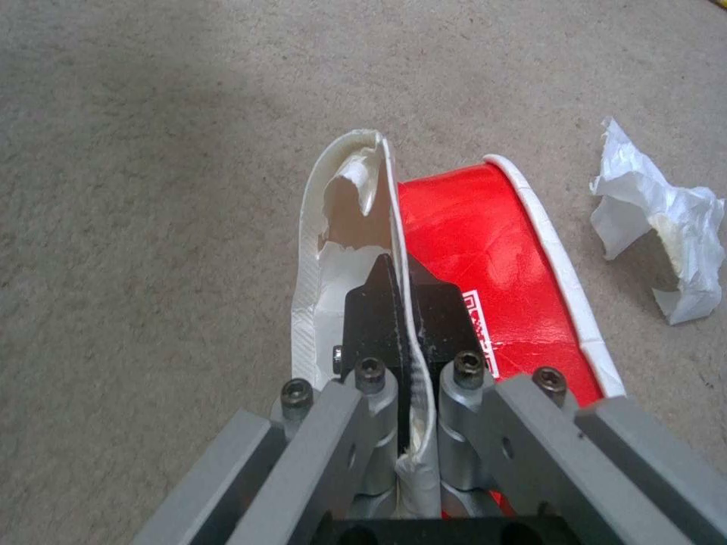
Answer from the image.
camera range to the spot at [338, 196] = 17.5 centimetres
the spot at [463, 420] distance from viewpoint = 9.1 centimetres
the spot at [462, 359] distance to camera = 9.6 centimetres
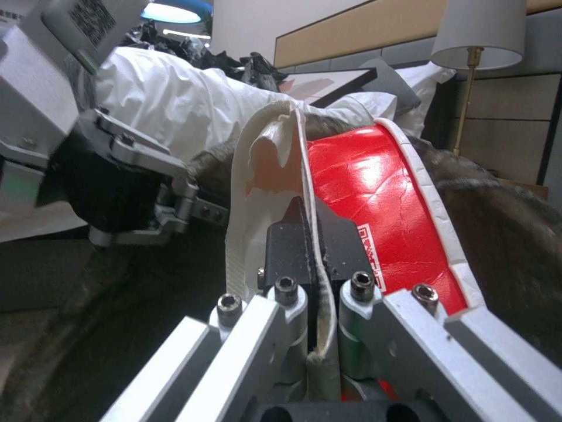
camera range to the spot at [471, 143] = 116.0 centimetres
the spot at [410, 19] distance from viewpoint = 152.4 centimetres
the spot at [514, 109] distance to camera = 103.6 centimetres
